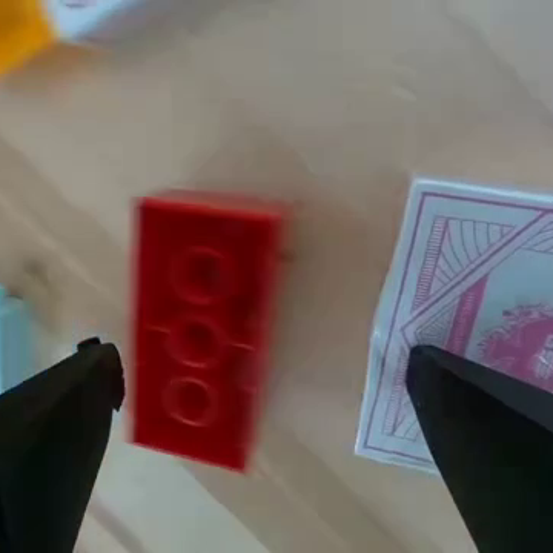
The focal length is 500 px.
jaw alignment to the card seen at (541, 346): right by 6.4 cm and up by 0.1 cm
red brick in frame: yes
